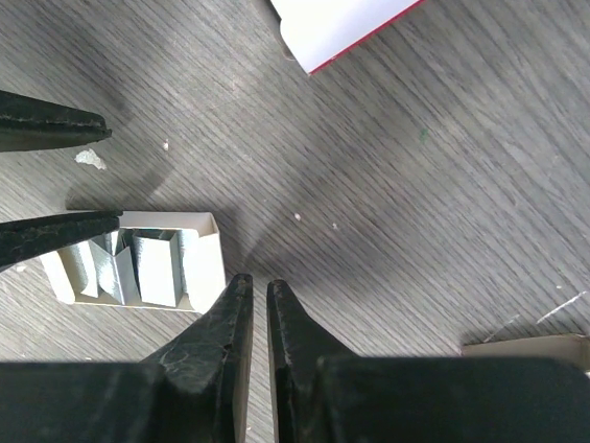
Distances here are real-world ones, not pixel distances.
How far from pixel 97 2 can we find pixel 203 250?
0.239ft

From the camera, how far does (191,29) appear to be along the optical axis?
11.6cm

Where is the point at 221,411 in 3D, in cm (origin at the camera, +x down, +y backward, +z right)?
(3.0, -6.9, -1.2)

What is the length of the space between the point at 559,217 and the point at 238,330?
9.3 cm

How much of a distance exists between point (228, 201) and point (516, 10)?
89 mm

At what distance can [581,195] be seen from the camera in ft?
0.407

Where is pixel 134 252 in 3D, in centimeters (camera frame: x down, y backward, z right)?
(1.0, -13.8, -5.0)

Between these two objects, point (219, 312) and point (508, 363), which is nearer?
point (508, 363)

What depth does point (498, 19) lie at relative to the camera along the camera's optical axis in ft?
0.348

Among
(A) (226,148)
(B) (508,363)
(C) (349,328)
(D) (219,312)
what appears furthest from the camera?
(C) (349,328)

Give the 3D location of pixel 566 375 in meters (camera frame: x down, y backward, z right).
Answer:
(0.011, -0.034, 0.020)

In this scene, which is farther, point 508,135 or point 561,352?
point 561,352

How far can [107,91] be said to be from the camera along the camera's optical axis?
127mm

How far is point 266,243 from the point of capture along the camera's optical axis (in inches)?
5.73

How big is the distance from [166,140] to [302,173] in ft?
0.135

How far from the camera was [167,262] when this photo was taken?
5.41 inches

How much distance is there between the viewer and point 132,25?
0.384 feet

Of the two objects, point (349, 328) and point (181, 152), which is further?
point (349, 328)

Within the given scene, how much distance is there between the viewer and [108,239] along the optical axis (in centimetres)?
13.5

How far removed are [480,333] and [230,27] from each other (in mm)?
122

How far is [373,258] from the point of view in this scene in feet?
0.468

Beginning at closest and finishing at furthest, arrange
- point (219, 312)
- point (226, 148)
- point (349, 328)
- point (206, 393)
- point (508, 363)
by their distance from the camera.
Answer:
point (508, 363) → point (206, 393) → point (219, 312) → point (226, 148) → point (349, 328)

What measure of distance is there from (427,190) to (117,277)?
9.7 cm
